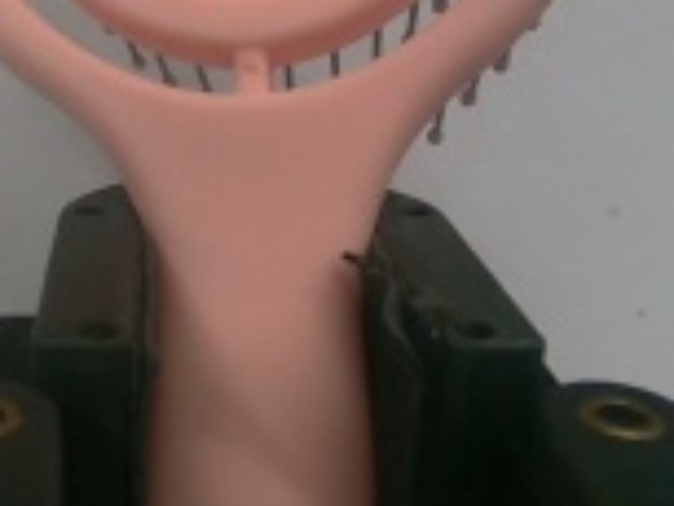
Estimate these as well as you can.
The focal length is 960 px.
Could you estimate how far the spot at 15,257 is from the camera? Answer in a sentence.
The camera is 14.9 centimeters from the spot at 15,257.

Could you estimate how far the spot at 482,182 is from the camera? Answer in a sentence.
The camera is 18.2 centimeters from the spot at 482,182.

Could you estimate how far the spot at 658,490 is from the camera? Answer in a sentence.
The camera is 6.8 centimeters from the spot at 658,490.

